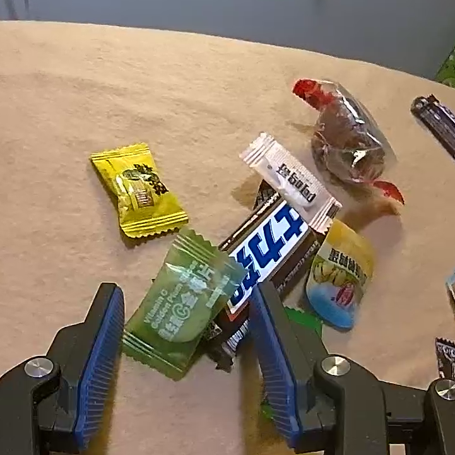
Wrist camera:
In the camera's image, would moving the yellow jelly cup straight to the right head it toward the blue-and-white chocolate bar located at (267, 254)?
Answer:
No.
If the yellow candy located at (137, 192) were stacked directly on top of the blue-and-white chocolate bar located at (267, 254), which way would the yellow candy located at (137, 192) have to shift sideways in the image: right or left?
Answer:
Right.
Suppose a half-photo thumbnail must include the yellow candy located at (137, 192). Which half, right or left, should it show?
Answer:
Left.
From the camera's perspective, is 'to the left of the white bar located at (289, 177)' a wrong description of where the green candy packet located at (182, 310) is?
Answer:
No.
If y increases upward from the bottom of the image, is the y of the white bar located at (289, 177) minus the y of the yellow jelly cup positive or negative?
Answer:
Positive.
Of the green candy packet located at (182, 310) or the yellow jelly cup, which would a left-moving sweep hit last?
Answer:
The green candy packet.
